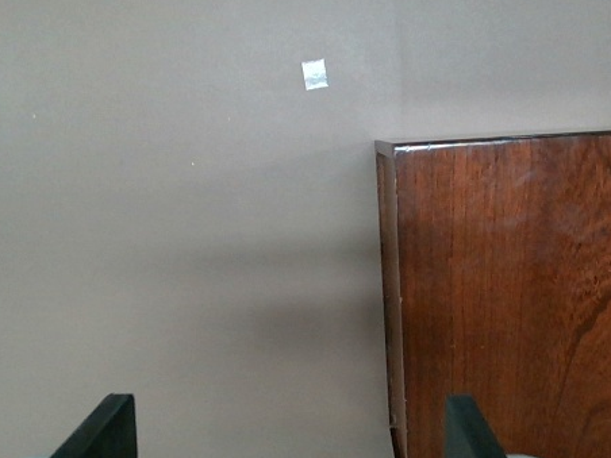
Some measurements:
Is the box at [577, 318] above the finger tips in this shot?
yes
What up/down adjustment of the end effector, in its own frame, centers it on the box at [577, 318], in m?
down: 0.031
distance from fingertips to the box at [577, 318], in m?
0.290
